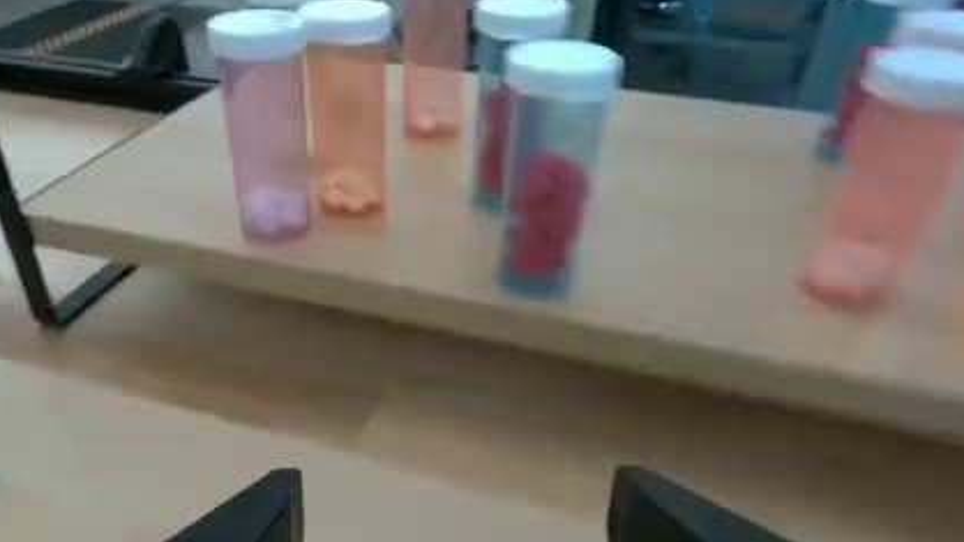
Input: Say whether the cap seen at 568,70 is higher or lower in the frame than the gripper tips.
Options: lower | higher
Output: higher
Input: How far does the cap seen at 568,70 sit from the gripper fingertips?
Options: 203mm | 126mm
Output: 126mm
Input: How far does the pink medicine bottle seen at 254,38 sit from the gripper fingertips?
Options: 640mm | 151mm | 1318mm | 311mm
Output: 151mm
